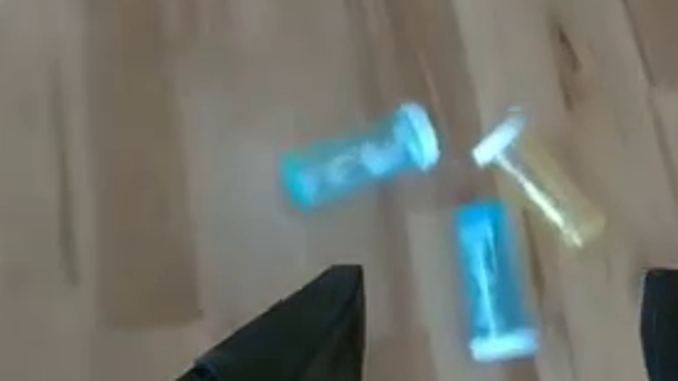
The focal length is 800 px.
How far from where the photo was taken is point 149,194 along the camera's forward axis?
13.27 inches

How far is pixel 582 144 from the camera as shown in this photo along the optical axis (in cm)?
37.0

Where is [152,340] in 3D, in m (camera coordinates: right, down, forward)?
(-0.070, 0.057, 0.323)

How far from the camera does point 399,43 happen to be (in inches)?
14.60

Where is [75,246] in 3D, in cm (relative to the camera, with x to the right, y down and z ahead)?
(-10.0, 2.1, 32.8)

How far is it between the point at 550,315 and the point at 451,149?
86 mm

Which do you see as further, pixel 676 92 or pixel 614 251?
pixel 676 92

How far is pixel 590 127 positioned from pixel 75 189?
229mm

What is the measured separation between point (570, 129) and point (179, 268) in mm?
187

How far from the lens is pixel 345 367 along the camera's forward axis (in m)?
0.091

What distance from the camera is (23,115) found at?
0.338 meters

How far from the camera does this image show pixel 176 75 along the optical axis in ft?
1.152

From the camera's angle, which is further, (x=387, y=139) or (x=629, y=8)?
(x=629, y=8)

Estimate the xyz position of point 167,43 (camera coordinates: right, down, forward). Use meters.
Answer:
(-0.072, -0.063, 0.355)

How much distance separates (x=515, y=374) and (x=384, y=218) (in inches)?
3.43

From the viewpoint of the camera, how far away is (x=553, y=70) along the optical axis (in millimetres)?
378

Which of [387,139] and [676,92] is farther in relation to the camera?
[676,92]

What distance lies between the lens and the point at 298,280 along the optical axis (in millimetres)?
336

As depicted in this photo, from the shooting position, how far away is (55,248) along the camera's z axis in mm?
326

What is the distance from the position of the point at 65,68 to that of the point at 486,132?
0.182 metres

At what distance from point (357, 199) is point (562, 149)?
10.2 centimetres
